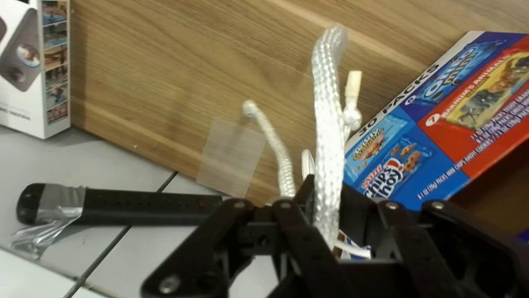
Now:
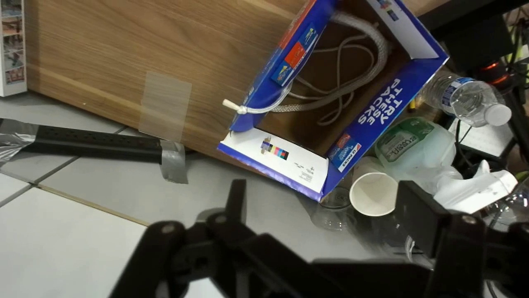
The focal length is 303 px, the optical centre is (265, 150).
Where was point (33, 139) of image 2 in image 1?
[79, 213]
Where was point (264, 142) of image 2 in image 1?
hidden
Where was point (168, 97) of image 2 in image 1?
[236, 148]
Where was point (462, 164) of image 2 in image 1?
out of view
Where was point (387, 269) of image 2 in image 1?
on the gripper
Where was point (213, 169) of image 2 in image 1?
hidden
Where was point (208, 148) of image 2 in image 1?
hidden
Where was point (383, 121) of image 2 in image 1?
out of view
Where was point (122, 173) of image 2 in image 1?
hidden
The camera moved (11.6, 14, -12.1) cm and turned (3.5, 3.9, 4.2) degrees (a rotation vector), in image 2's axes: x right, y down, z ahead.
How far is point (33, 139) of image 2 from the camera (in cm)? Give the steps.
Match in image 1: (79, 213)
Lens distortion: small
With the camera's turn undone = (79, 213) rotated by (-3.5, -3.9, -4.2) degrees = (52, 251)
Parallax in y = 251 - 139 = 112 px
Pixels from centre = 251 - 150 = 101 px
Depth = (focal length * move down - pixels from centre * move ahead) / parallax = (303 * 14 - 101 * (-12.1)) / 112 = (4242 - (-1222.1)) / 112 = 5464.1 / 112 = 48.8 cm
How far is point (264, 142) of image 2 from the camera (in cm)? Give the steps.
Match in image 1: hidden, so can't triangulate
Depth: about 44.0 cm
